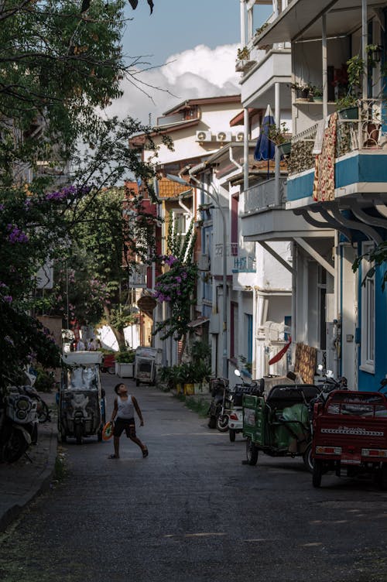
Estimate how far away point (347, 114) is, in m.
15.555
